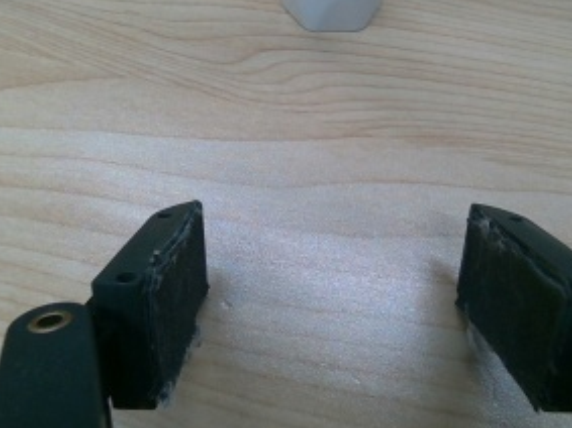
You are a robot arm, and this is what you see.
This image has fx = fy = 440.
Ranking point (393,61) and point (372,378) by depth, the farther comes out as point (393,61).
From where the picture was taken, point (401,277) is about 10.8 cm away.
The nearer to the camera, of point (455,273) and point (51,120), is point (455,273).
